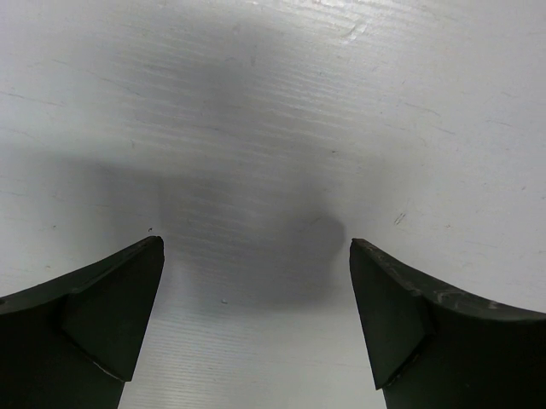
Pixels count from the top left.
Operator: How far is the spot at pixel [137, 297] from me, looking through this camera in cm? Answer in JSON.
Robot: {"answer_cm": 12.2}
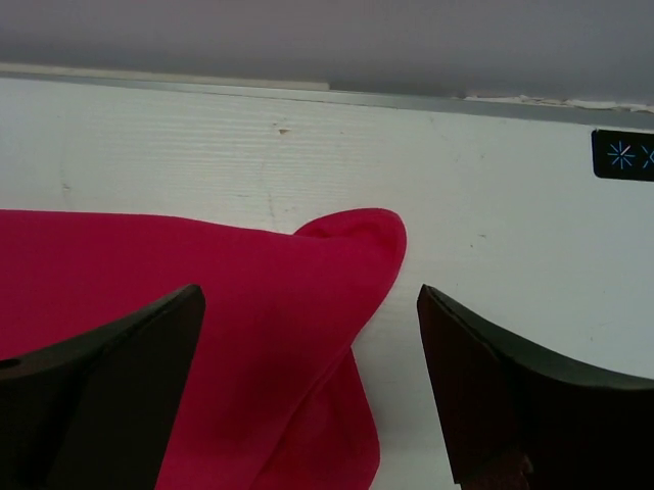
Operator: How far is the spot at pixel [335, 263] from me, looking through this camera in cm? Answer in JSON.
Robot: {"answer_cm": 23.7}
